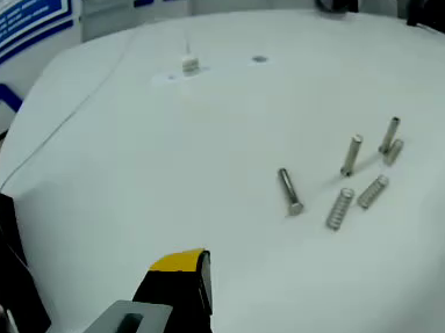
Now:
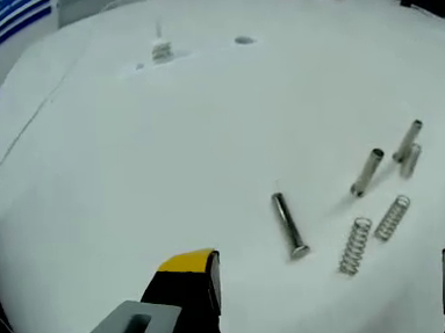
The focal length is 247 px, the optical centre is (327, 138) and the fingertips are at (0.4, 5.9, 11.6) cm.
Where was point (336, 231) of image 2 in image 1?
[327, 199]
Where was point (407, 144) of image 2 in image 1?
[389, 138]
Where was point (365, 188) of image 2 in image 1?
[352, 170]
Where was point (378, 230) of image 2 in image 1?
[359, 199]
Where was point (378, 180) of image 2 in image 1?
[363, 165]
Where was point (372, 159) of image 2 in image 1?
[353, 142]
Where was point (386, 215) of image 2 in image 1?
[367, 189]
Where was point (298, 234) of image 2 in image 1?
[296, 197]
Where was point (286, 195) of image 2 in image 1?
[289, 170]
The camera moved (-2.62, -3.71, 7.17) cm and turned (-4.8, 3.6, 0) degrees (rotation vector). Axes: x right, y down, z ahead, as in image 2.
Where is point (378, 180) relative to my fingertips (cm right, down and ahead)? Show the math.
In image 1: (363, 165)
Lens distortion: small
Corrected for the turn = (363, 165) rotated by (4.8, -3.6, 0) degrees = (347, 144)
Disparity in y = 144 - 180 = -36 px
Pixels from centre = 144 - 138 = 6 px
Depth = (focal length · move down - pixels from centre · move ahead) / disparity = (247 · (-3.71) - 6 · 7.17) / (-36) = (-916.37 - 43.02) / (-36) = -959.39 / (-36) = 26.6 cm
Right of the camera = (x - centre x) · depth / focal length = (378 - 327) · 26.6 / 247 = 5.5 cm
Down from the camera = (y - centre y) · depth / focal length = (180 - 138) · 26.6 / 247 = 4.5 cm
From the fingertips = (right, down, depth) - fingertips = (5.5, 4.5, 26.6) - (0.4, 5.9, 11.6) = (5.1, -1.4, 15.0) cm
If I closed now, would that point be between the fingertips? no
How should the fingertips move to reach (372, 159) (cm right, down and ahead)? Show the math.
In image 1: (353, 142)
Lens distortion: small
Corrected for the turn = (353, 142) rotated by (4.8, -3.6, 0) degrees = (337, 121)
Disparity in y = 121 - 159 = -38 px
Pixels from centre = 121 - 138 = -17 px
Depth = (focal length · move down - pixels from centre · move ahead) / disparity = (247 · (-3.71) - (-17) · 7.17) / (-38) = (-916.37 - (-121.89)) / (-38) = -794.48 / (-38) = 20.9 cm
Right of the camera = (x - centre x) · depth / focal length = (372 - 327) · 20.9 / 247 = 3.8 cm
Down from the camera = (y - centre y) · depth / focal length = (159 - 138) · 20.9 / 247 = 1.8 cm
From the fingertips = (right, down, depth) - fingertips = (3.8, 1.8, 20.9) - (0.4, 5.9, 11.6) = (3.4, -4.1, 9.3) cm
If I closed now, would that point be between the fingertips? no
